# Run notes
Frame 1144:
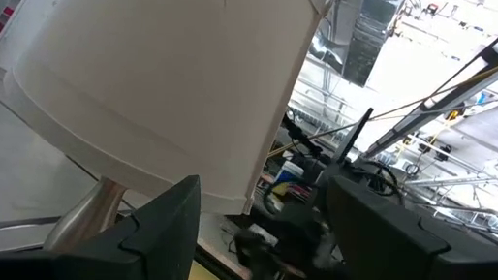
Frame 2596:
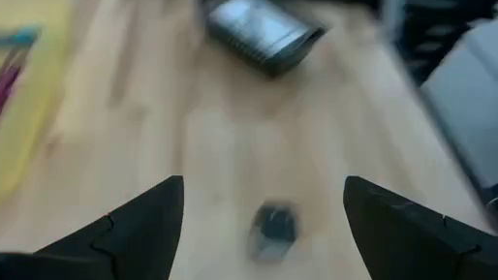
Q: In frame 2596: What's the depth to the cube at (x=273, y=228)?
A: roughly 24.5 cm
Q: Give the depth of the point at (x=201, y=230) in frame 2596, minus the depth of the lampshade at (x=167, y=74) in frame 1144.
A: 6.8 cm
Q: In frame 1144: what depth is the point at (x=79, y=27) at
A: roughly 20.3 cm
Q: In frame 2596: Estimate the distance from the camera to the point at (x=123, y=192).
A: roughly 28.1 cm
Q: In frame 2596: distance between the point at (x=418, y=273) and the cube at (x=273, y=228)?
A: roughly 17.9 cm
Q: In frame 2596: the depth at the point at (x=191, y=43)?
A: roughly 42.8 cm
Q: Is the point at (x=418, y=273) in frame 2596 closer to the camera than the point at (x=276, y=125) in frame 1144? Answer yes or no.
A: yes
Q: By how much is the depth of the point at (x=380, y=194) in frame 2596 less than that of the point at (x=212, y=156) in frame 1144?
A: 14.8 cm
